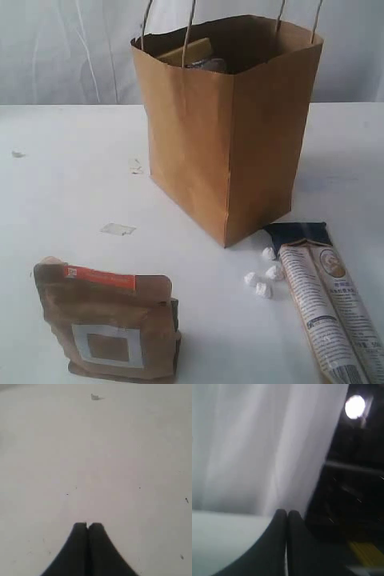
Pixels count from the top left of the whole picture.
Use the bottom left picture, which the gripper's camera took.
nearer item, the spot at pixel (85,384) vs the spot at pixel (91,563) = spot at pixel (91,563)
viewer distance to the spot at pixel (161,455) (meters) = 0.375
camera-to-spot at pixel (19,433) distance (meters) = 0.436
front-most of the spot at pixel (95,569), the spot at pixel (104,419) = spot at pixel (95,569)
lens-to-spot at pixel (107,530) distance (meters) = 0.286
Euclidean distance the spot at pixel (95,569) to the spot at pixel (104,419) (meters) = 0.399
